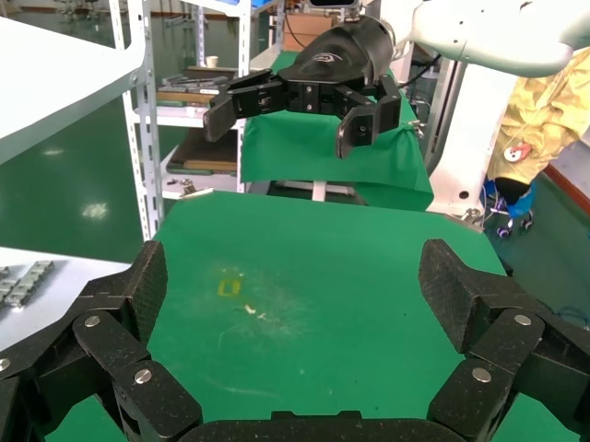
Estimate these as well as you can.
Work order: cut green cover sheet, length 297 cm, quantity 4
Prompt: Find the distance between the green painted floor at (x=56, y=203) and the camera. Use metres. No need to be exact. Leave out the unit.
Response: 2.1

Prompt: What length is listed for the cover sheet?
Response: The listed length is 297 cm.

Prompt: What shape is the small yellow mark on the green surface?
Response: The yellow mark is a roughly square outline.

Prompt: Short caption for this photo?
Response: Robot grippers over a green work surface

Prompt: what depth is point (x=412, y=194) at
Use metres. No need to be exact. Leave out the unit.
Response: 1.4

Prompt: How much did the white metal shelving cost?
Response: I can't tell what the shelving cost from a photo.

